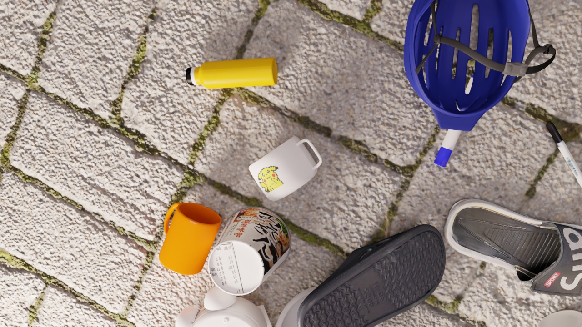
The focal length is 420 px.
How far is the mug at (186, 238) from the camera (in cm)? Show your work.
Opposite edges: (199, 204), (172, 271)
True size across the line of sight ≈ 12.3 cm
Size in pixels = √((199 − 172)² + (271 − 204)²) = 72 px
Depth = focal length × true size / size in pixels = 420 × 12.3 / 72 = 71.8 cm
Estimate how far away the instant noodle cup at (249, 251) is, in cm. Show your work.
Opposite edges: (279, 217), (214, 284)
True size across the line of sight ≈ 15.0 cm
Size in pixels = √((279 − 214)² + (284 − 217)²) = 93 px
Depth = focal length × true size / size in pixels = 420 × 15.0 / 93 = 67.7 cm
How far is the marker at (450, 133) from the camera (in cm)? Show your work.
Opposite edges: (472, 76), (434, 164)
True size across the line of sight ≈ 14.5 cm
Size in pixels = √((472 − 434)² + (164 − 76)²) = 96 px
Depth = focal length × true size / size in pixels = 420 × 14.5 / 96 = 63.4 cm
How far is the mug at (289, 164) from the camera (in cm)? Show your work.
Opposite edges: (259, 187), (316, 148)
True size across the line of sight ≈ 10.6 cm
Size in pixels = √((316 − 259)² + (187 − 148)²) = 69 px
Depth = focal length × true size / size in pixels = 420 × 10.6 / 69 = 64.5 cm
